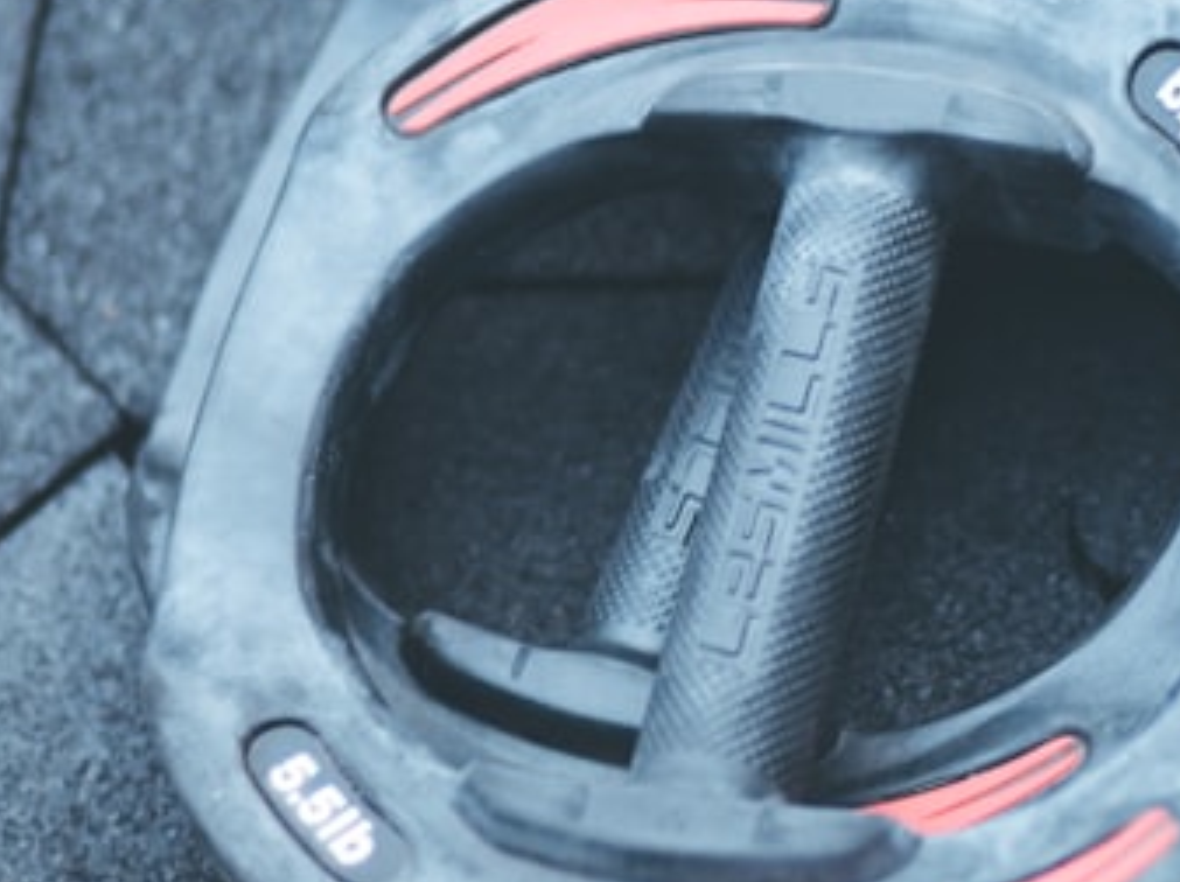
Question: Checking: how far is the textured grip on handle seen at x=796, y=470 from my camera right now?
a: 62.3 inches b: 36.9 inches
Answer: b: 36.9 inches

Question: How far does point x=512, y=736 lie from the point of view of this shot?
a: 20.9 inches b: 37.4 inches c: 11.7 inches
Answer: b: 37.4 inches

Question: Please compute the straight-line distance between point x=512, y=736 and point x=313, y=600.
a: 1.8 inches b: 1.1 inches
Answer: a: 1.8 inches

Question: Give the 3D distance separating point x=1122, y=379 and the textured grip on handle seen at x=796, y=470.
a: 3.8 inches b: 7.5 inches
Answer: a: 3.8 inches

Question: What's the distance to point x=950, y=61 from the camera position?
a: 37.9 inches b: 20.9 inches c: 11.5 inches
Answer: a: 37.9 inches

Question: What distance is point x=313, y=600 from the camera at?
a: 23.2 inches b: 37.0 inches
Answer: b: 37.0 inches

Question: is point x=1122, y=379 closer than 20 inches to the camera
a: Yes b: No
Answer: b: No

